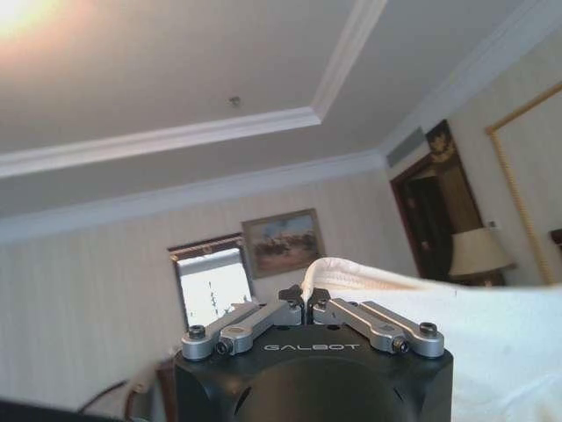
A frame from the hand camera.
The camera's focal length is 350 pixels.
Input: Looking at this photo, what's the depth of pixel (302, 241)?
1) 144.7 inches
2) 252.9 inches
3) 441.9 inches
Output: 1
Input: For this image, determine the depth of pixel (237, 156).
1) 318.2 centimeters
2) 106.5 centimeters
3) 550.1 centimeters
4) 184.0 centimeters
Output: 1
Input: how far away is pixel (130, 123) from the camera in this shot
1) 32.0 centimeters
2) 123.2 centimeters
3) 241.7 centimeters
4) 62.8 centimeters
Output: 3
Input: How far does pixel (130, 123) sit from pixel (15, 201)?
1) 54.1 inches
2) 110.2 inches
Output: 1
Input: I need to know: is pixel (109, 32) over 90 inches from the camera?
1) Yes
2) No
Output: 2
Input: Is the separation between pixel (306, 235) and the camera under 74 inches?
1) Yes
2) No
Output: 2
